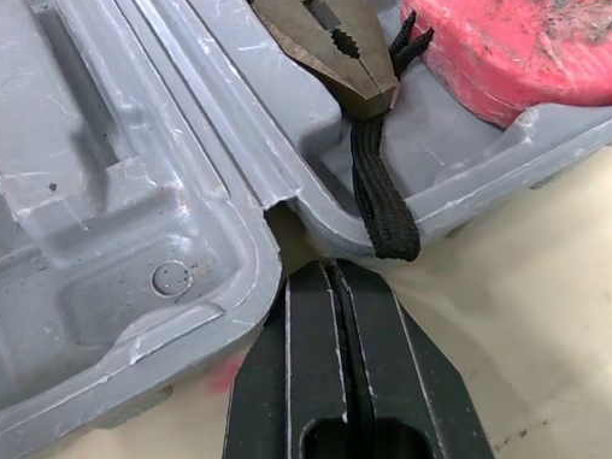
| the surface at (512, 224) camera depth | 11.4 cm |
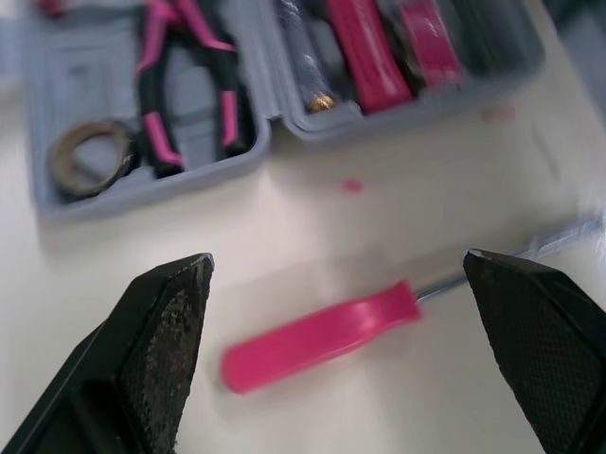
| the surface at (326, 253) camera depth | 17.2 cm |
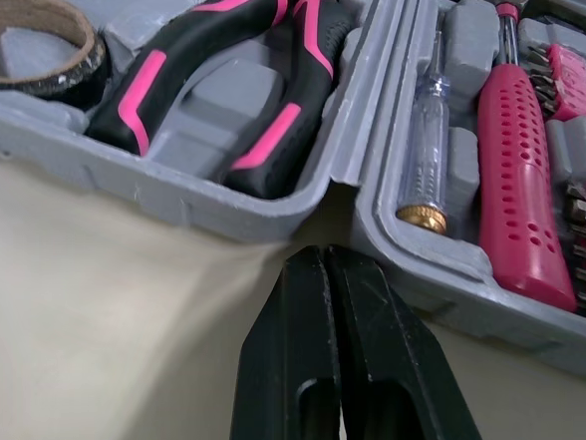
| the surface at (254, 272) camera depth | 9.7 cm |
